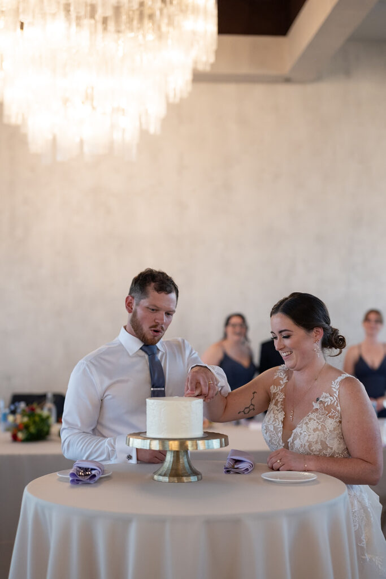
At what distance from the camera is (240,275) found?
23.2 feet

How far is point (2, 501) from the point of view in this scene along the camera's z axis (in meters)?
3.60

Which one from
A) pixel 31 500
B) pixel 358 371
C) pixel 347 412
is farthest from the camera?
pixel 358 371

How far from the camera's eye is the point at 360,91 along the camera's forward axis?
7.33 meters

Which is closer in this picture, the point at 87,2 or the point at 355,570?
the point at 355,570

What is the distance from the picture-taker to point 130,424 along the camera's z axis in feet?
8.95

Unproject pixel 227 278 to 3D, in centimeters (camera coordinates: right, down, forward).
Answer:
(39, -13, 707)

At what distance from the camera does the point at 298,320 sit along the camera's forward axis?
105 inches

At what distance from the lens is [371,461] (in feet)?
7.95

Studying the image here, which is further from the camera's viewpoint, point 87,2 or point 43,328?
point 43,328

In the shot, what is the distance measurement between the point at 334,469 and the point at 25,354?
16.6ft

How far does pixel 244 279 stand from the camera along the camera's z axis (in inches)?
279

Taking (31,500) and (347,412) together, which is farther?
(347,412)

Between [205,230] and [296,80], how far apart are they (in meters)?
2.05

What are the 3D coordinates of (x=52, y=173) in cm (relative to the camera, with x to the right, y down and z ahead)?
(-157, -130, 691)

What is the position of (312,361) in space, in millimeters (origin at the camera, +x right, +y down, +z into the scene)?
(528, 315, 2732)

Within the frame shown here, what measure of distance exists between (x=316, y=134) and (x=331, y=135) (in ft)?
0.58

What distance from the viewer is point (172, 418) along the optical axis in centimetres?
203

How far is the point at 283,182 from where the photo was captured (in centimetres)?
715

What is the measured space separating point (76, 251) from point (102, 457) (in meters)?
4.60

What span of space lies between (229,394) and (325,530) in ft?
3.51

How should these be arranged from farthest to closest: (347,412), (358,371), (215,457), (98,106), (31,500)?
(358,371) > (98,106) > (215,457) > (347,412) > (31,500)

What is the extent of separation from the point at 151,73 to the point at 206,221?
102 inches
